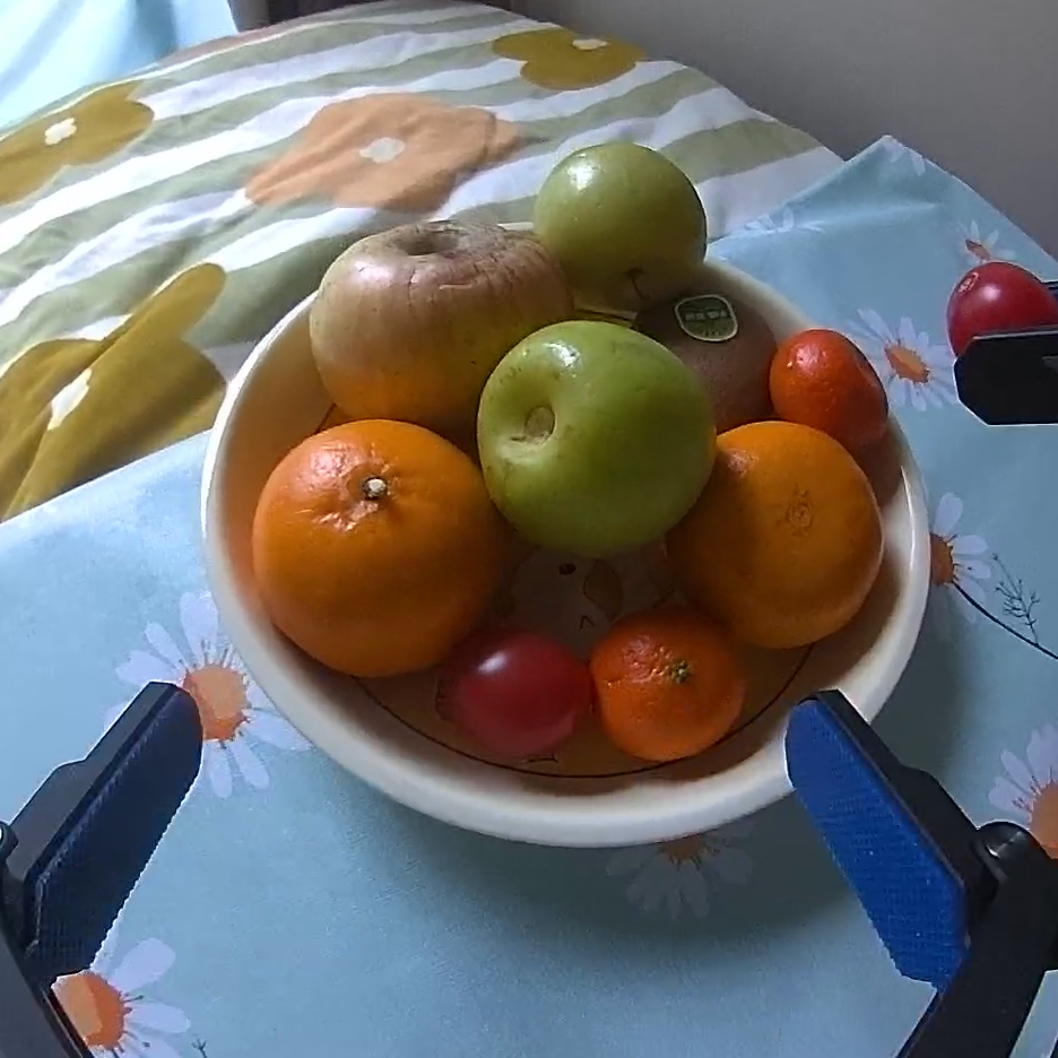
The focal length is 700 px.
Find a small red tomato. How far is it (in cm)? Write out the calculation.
Pixel: (520, 693)
Edges: (466, 651), (571, 735)
Size in the image = sqrt((571 - 466)^2 + (735 - 651)^2) = 134 px
Actual size ≈ 3.0 cm
Distance from the camera = focal length * actual size / size in the image = 700 * 3.0 / 134 = 15.7 cm
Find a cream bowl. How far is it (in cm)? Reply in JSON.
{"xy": [909, 525], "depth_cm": 16.9}
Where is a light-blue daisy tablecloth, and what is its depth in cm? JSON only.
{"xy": [388, 1021], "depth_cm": 12.7}
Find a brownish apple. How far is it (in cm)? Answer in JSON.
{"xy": [428, 310], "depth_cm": 16.1}
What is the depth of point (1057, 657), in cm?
18.1
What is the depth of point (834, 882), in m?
0.15
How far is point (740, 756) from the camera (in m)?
0.15
